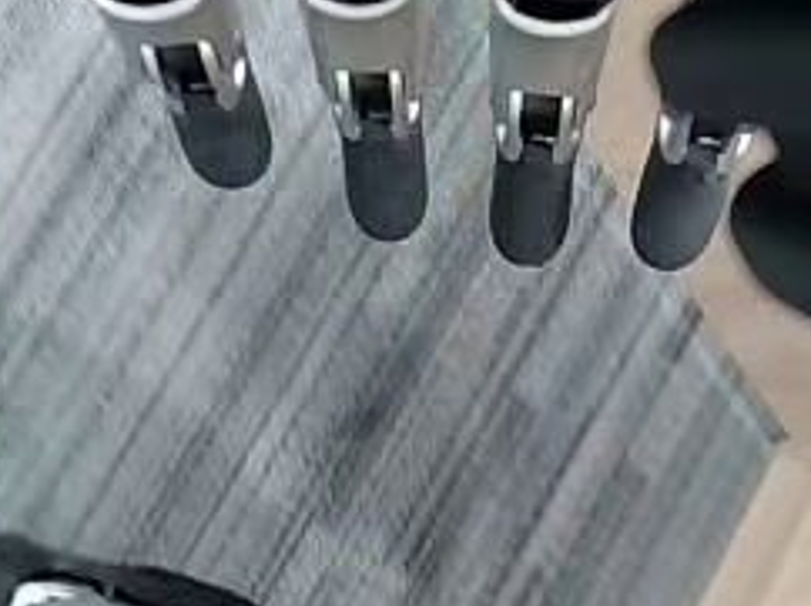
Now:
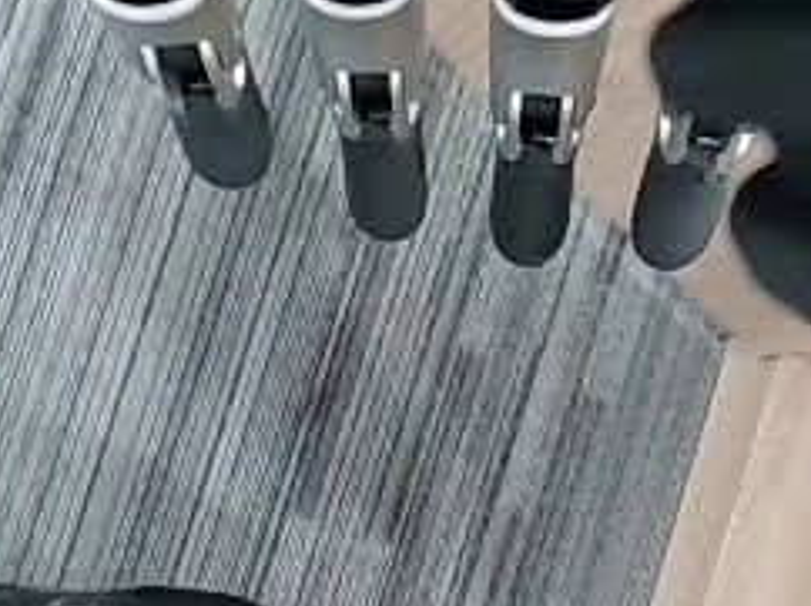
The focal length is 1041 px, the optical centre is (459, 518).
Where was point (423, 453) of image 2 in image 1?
[458, 491]
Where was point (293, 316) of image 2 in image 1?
[357, 328]
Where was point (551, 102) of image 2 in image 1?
on the gripper
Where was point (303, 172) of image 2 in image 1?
hidden
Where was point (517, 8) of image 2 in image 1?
on the gripper
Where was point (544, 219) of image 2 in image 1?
on the gripper
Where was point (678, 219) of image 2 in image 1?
on the gripper
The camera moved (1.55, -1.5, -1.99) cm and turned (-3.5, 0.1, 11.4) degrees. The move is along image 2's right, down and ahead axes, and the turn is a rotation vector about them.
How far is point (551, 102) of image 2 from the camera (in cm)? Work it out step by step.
In image 1: it moves with the camera, so can't triangulate
Depth ≈ 15.0 cm
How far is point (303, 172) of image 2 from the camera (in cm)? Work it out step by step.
In image 1: hidden, so can't triangulate
Depth ≈ 64.7 cm
